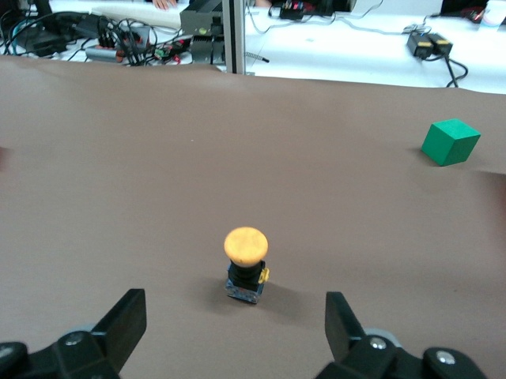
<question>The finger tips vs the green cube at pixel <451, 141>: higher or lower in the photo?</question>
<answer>The finger tips are lower in the photo.</answer>
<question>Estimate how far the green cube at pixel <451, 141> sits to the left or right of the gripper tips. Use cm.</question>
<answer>Maybe 29.3cm right.</answer>
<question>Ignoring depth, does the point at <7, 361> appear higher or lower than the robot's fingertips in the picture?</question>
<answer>In the picture, the point at <7, 361> appears lower than the robot's fingertips.</answer>
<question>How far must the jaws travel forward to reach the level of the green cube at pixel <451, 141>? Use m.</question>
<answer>The green cube at pixel <451, 141> is 0.287m ahead.</answer>
